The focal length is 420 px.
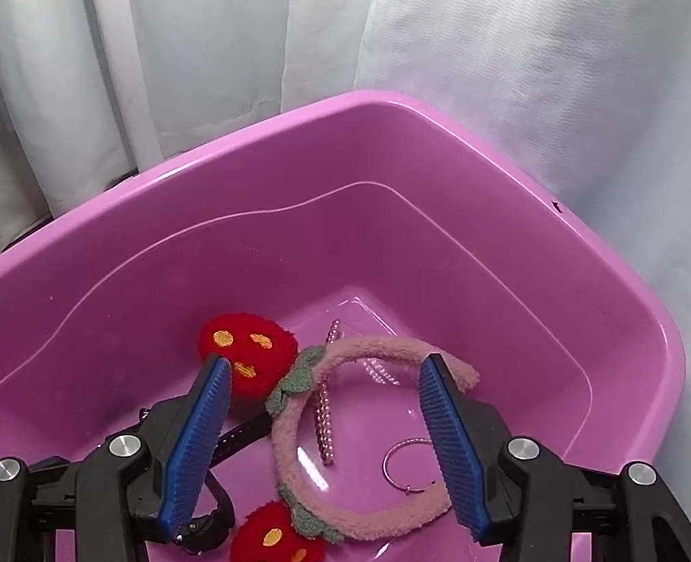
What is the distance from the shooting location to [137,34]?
0.281 m

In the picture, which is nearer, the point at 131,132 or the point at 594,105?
the point at 594,105

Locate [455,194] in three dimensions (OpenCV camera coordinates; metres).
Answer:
(0.068, -0.052, 0.248)

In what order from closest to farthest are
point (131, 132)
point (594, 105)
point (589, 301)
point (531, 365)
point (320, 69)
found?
point (594, 105) < point (589, 301) < point (531, 365) < point (320, 69) < point (131, 132)

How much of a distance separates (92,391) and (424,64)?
29.9cm

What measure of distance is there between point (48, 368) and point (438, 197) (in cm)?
26.6

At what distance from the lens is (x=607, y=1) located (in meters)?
0.119

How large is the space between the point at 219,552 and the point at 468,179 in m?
0.300

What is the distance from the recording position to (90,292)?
7.83 inches

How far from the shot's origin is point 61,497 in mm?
62

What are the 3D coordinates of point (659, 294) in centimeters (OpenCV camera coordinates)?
(19.4, 1.0, 20.6)

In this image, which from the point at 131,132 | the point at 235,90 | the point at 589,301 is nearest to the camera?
the point at 589,301

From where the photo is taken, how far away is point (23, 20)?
193 millimetres

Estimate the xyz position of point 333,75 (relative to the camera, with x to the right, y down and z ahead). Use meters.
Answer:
(-0.009, -0.167, 0.315)

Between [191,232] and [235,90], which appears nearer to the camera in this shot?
[191,232]

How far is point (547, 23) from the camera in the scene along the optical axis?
143 millimetres

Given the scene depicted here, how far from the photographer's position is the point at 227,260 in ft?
0.853

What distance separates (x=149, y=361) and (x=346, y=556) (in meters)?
0.198

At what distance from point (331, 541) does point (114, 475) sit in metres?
0.219

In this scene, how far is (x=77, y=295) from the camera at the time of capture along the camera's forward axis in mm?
194

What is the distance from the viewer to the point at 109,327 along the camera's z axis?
22.4 centimetres

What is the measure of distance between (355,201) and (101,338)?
19.5 centimetres

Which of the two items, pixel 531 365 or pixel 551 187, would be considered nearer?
pixel 551 187
